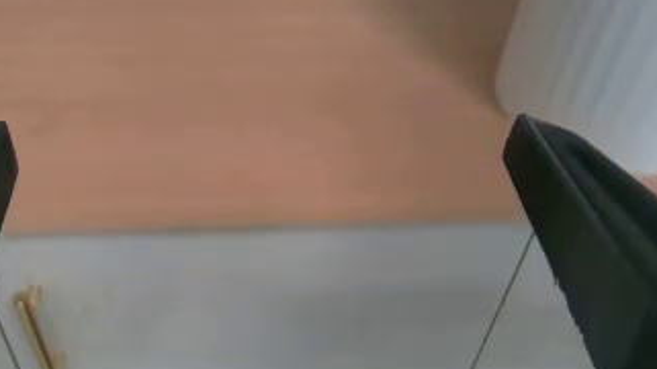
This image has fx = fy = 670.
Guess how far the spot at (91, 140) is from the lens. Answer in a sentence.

From the lens, the spot at (91, 140) is about 45.6 cm away.

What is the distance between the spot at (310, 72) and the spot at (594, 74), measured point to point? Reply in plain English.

Straight-line distance, the spot at (310, 72) to the spot at (594, 74): 20.4 cm.

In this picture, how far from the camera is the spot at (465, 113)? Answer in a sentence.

The distance between the lens and the spot at (465, 113) is 52.1 cm.

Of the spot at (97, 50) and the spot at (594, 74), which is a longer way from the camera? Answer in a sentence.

Of the two, the spot at (97, 50) and the spot at (594, 74), the farther is the spot at (97, 50).

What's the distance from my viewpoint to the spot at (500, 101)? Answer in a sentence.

The range from the camera to the spot at (500, 101) is 53.0 cm.

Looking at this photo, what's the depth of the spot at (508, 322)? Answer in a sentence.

The range from the camera to the spot at (508, 322) is 59.5 cm.

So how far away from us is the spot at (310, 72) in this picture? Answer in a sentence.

The estimated depth of the spot at (310, 72) from the camera is 54.3 cm.

